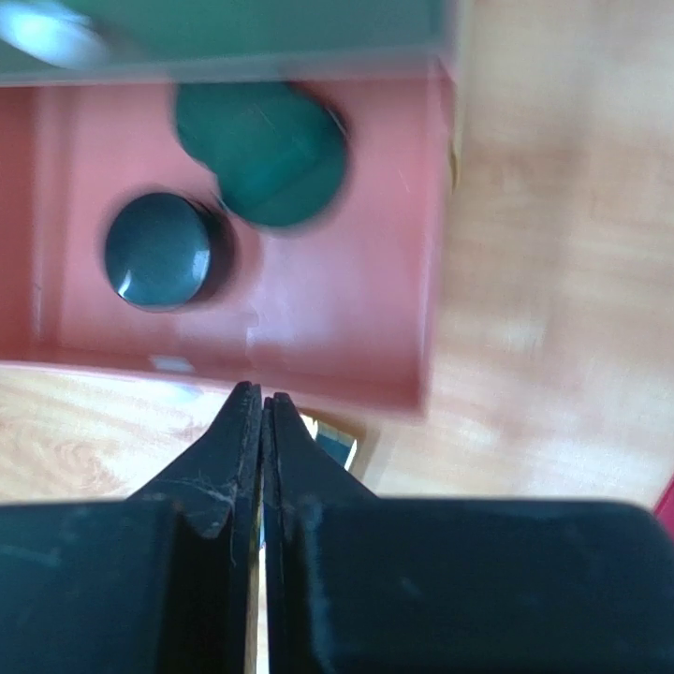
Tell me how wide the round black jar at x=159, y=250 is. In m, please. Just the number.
0.049

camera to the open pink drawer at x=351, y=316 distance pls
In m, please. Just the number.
0.230

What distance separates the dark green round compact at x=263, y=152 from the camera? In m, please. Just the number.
0.220

